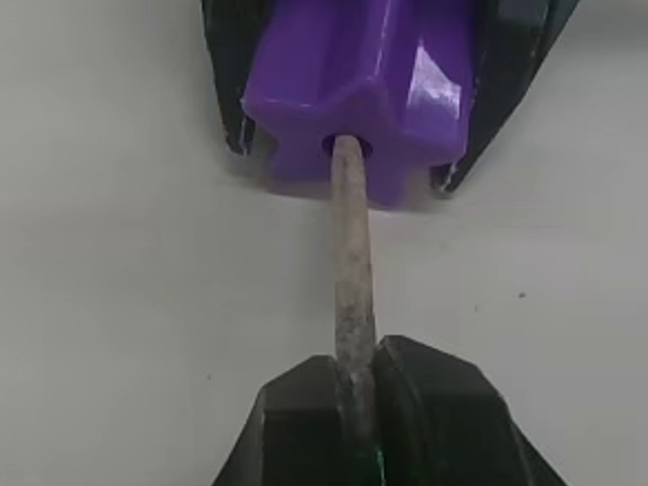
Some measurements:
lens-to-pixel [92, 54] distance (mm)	157
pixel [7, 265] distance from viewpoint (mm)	140
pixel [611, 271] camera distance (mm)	141
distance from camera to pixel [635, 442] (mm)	130
